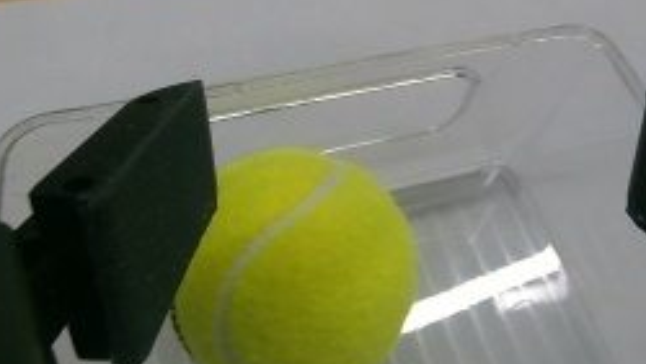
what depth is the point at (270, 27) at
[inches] about 9.9 in
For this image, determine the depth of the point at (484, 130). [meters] about 0.224 m
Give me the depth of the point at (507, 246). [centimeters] about 20.1 cm
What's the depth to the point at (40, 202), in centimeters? about 7.4 cm
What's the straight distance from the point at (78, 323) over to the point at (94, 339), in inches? about 0.1 in
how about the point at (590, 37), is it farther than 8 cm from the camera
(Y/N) Y
